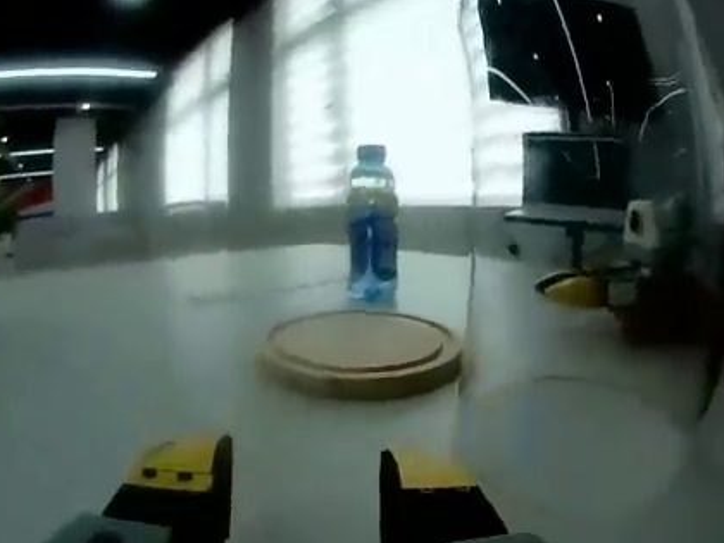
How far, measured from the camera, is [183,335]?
37.2 cm

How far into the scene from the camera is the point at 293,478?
0.153m

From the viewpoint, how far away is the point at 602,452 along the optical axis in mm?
155

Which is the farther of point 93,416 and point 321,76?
point 321,76

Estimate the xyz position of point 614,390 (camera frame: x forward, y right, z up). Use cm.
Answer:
(22.5, 20.1, -8.8)

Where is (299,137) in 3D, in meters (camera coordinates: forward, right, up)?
(2.198, -0.384, 0.862)

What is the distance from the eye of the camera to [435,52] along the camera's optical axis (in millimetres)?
1458

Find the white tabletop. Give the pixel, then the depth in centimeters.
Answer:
(69,386), 21.4 centimeters

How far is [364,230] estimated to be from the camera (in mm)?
494

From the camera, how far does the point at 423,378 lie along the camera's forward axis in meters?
0.246

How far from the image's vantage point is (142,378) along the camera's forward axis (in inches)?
9.89

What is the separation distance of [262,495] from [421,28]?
188.3 centimetres

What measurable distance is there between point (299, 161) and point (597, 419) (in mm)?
2257

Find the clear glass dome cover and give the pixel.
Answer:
(595,214)

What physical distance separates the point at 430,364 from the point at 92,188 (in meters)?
5.185

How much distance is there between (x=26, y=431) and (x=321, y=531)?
0.201m

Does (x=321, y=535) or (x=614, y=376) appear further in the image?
(x=614, y=376)

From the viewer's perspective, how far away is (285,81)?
7.314 ft

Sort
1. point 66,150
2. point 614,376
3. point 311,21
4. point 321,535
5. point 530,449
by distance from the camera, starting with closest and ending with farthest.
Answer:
1. point 321,535
2. point 530,449
3. point 614,376
4. point 311,21
5. point 66,150
